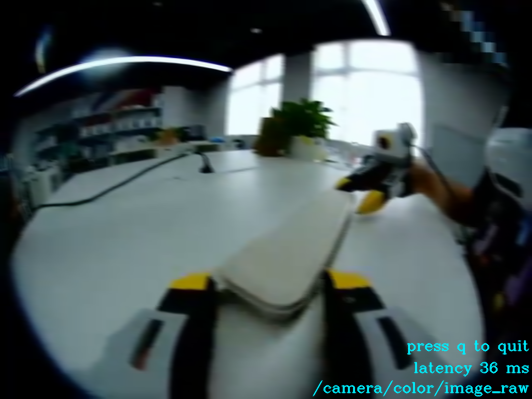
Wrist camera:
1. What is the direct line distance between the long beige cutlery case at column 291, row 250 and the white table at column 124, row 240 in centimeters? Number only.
17.5
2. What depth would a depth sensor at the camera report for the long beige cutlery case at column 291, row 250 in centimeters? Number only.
12.1
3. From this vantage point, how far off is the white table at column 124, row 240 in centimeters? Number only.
13.7
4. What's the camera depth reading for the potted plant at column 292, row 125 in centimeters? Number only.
91.4
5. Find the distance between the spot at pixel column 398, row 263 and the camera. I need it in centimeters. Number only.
13.9
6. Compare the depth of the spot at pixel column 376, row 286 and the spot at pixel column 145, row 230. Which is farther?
spot at pixel column 145, row 230
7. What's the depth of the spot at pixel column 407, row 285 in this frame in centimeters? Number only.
10.7
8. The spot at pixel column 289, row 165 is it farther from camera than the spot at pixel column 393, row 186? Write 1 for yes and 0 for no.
1
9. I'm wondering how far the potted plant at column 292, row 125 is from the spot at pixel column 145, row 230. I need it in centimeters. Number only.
91.2
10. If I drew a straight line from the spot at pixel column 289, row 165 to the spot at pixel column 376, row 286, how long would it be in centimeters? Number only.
63.5
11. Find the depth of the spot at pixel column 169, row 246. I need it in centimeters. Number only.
14.5
